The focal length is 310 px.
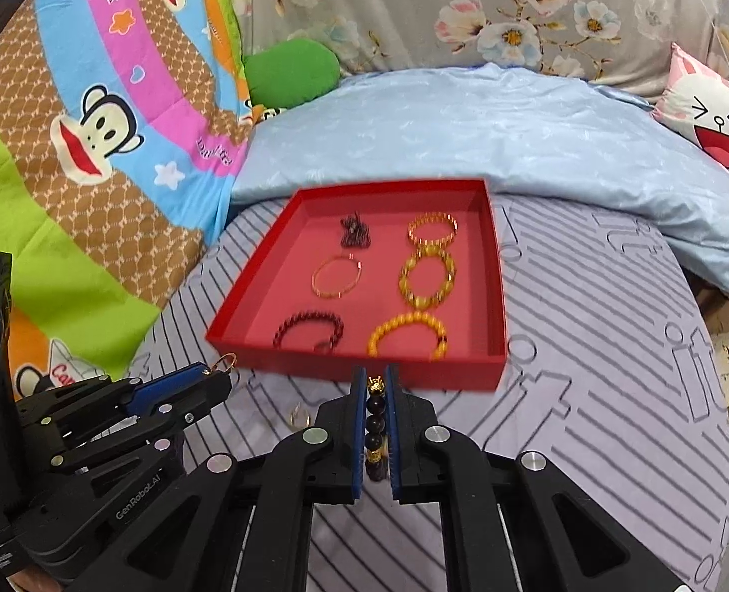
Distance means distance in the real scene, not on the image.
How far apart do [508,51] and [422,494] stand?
1180mm

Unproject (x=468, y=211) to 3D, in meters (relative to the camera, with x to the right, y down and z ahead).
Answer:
(0.126, -0.104, 0.354)

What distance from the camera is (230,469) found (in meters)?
0.058

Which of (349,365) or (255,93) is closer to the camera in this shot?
(349,365)

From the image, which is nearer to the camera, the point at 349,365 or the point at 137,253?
the point at 349,365

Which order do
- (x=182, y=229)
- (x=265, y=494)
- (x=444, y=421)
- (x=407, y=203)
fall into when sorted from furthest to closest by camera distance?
(x=182, y=229) > (x=407, y=203) > (x=444, y=421) > (x=265, y=494)

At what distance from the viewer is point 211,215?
1.512ft

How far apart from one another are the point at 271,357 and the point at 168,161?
0.457m

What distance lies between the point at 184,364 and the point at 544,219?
1.470ft

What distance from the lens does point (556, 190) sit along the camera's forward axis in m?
0.329

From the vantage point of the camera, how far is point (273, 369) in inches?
10.00

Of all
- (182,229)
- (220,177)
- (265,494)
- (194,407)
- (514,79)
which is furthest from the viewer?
(514,79)

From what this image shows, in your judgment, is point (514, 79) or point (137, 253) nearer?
point (137, 253)

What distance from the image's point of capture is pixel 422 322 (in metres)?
0.261

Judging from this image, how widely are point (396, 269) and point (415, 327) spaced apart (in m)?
0.078

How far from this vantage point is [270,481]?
5.5cm

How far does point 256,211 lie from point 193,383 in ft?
1.305

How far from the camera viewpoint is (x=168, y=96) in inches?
17.86

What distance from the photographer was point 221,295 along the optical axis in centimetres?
35.1

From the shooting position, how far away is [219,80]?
60.5 centimetres

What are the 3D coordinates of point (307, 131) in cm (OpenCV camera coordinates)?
(-12.7, -35.7, 59.9)

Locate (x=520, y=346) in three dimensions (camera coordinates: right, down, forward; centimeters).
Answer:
(12.7, 4.1, 22.7)

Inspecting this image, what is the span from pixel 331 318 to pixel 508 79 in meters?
0.927
